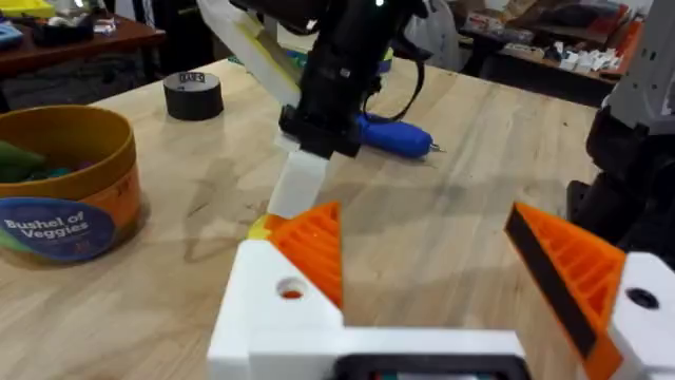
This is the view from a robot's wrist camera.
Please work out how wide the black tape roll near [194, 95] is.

Around 8.1 cm

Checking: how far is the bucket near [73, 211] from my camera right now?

Around 31.3 cm

